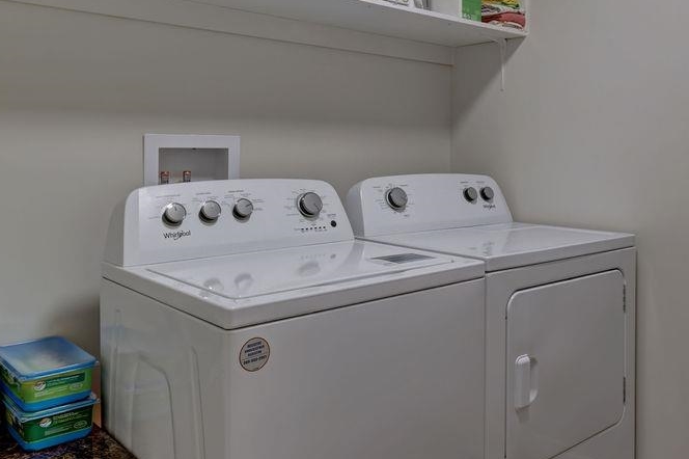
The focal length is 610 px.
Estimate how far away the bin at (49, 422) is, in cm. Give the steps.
Edges: (5, 422), (94, 423)
Actual size ≈ 20.3 cm
Apparent size = √((94 - 5)² + (423 - 422)²) = 89 px
Depth = focal length × actual size / apparent size = 610 × 20.3 / 89 = 139.1 cm
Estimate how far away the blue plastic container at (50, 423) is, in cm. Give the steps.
Edges: (4, 422), (94, 424)
Actual size ≈ 20.3 cm
Apparent size = √((94 - 4)² + (424 - 422)²) = 90 px
Depth = focal length × actual size / apparent size = 610 × 20.3 / 90 = 137.6 cm
